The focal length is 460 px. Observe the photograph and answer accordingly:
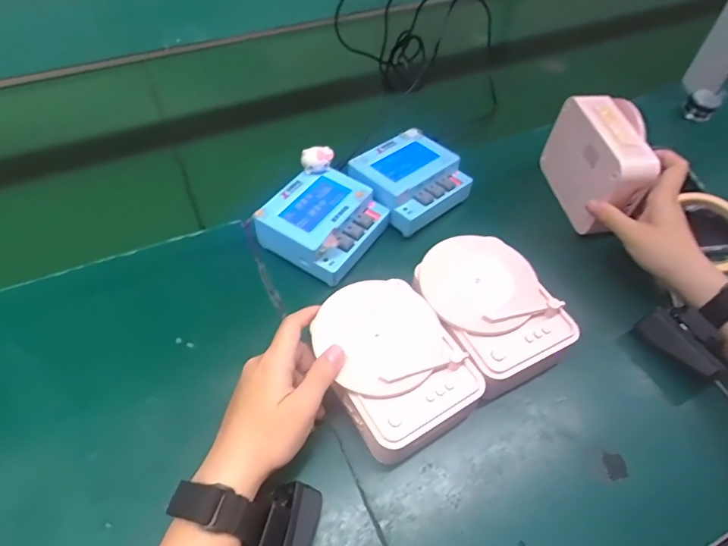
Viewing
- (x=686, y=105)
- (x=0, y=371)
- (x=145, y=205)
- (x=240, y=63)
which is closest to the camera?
(x=0, y=371)

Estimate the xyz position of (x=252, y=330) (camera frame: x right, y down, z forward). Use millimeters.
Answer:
(-102, 53, 425)

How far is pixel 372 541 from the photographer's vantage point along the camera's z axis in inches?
12.86

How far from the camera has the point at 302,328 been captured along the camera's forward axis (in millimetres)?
371

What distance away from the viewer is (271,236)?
0.452 m

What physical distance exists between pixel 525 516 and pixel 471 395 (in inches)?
3.79

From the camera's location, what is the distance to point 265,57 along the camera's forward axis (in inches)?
32.61

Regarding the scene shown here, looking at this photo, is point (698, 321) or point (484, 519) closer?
point (484, 519)

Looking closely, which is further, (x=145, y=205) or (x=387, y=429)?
(x=145, y=205)

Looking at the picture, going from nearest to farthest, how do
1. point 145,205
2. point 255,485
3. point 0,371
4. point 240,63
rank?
1. point 255,485
2. point 0,371
3. point 145,205
4. point 240,63

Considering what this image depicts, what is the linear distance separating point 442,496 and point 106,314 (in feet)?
1.088

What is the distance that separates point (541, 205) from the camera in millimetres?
587

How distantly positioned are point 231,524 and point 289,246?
24.2 cm

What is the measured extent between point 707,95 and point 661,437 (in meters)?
0.495

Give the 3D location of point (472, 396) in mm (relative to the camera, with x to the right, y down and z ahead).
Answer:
(81, 92, 347)

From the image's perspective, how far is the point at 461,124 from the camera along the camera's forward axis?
69.5cm

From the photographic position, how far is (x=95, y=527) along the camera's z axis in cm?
32.8

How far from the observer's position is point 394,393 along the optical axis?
34.5cm

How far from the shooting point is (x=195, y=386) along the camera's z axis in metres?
0.392

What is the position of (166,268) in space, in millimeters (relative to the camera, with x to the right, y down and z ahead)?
(-197, -5, 461)

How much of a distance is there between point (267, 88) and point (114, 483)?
2.391 feet

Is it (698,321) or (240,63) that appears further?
(240,63)

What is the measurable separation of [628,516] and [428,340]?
193 millimetres
